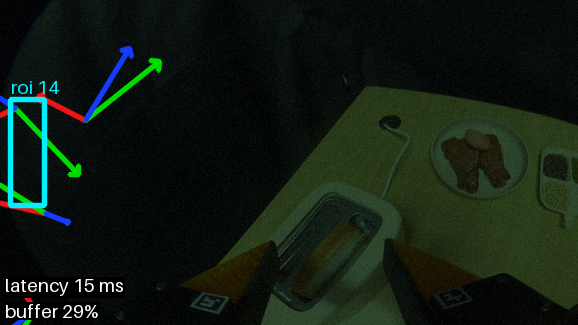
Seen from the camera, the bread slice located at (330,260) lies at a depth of 169 mm.
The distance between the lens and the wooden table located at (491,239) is 236 mm.
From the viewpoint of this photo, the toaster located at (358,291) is 179 mm away.
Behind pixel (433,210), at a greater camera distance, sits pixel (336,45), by 446 mm.
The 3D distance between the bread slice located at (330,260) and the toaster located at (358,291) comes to 60 mm.
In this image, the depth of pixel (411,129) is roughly 468 mm.
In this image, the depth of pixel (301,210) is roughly 271 mm.
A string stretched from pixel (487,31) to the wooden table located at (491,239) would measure 548 mm.
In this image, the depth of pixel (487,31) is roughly 302 mm.
